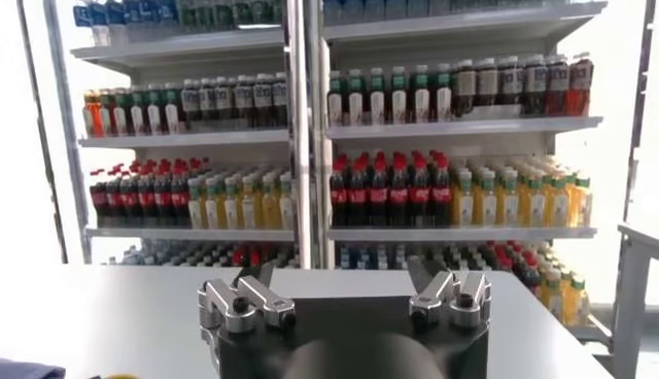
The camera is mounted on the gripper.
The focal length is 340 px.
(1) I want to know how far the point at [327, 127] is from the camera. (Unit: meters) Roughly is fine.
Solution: 1.15 meters.
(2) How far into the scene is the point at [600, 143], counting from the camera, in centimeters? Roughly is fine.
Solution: 129 centimeters, roughly.
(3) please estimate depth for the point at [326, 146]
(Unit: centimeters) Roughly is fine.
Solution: Looks like 121 centimeters.
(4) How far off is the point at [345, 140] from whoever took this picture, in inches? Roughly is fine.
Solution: 56 inches from the camera.
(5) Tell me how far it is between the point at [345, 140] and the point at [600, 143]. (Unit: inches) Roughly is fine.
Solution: ~39 inches
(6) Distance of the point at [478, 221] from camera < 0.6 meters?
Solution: No
